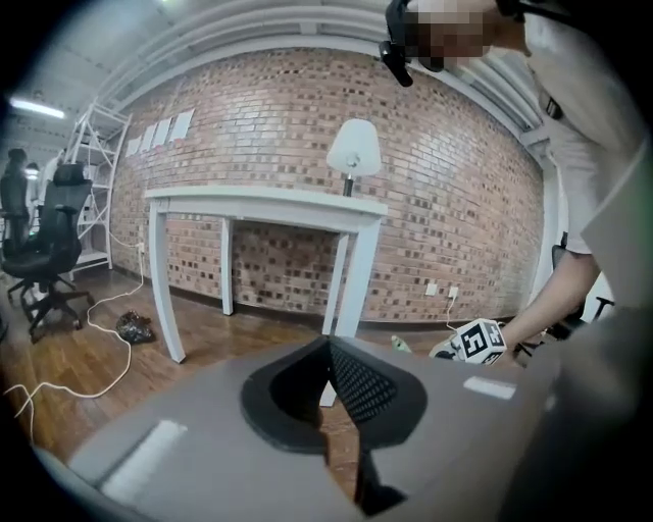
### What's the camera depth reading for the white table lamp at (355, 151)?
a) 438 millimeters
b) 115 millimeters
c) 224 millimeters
a

